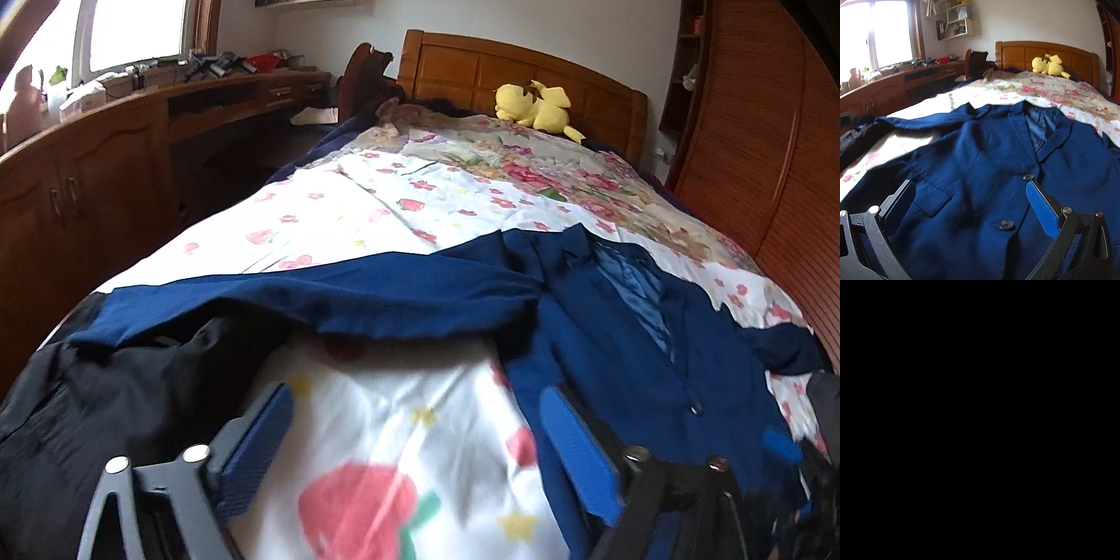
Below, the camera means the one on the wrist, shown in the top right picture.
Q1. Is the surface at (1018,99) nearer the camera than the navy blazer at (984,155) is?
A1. No

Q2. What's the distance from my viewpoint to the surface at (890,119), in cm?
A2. Approximately 36.5 centimetres

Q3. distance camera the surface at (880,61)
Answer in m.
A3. Approximately 0.952 metres

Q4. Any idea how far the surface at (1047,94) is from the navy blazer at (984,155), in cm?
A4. Approximately 69.4 centimetres

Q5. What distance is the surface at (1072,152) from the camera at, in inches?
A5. Approximately 9.8 inches

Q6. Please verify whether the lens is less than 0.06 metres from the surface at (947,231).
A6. No

